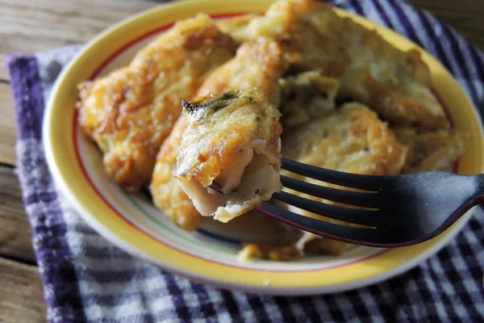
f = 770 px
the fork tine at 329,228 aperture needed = 0.4 cm.
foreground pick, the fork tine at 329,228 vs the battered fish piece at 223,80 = The fork tine.
